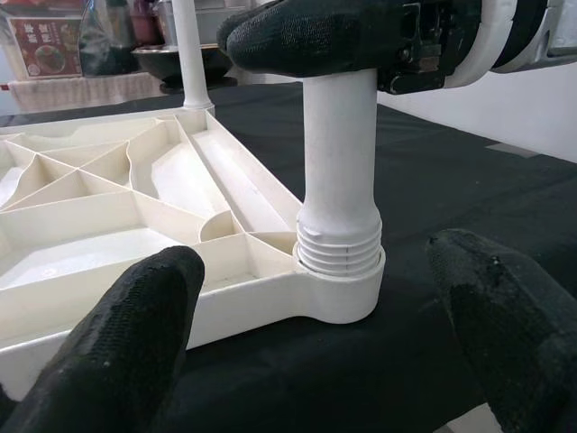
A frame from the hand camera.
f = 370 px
The spot at 335,387 lies at roughly 0.186 m from the camera.
Between the spot at 271,416 and the spot at 171,185, the nearer to the camera turns out to be the spot at 271,416.
As the crow flies, the spot at 140,265 to the spot at 271,416 is 0.129 m.
Seen from the camera, the spot at 234,54 lies at a depth of 0.130 m.
The spot at 507,404 is at a depth of 0.068 m.
The camera depth at the spot at 185,307 is 0.085 m.
